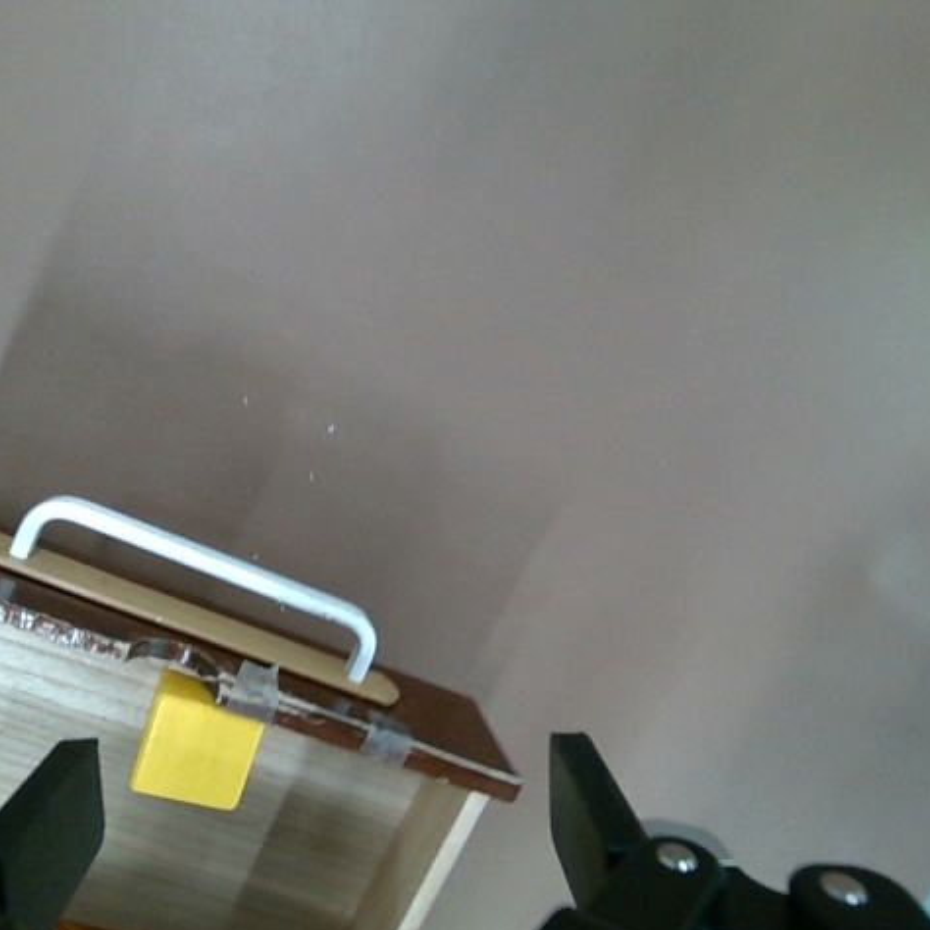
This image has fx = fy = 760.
When adding a border on one side to centre the white U-shaped bar handle, which side is left without a border, left or right?
Answer:
right
Which is nearer to bumping into the top border of the picture: the white U-shaped bar handle or the yellow block located at (197, 756)?
Answer:
the white U-shaped bar handle
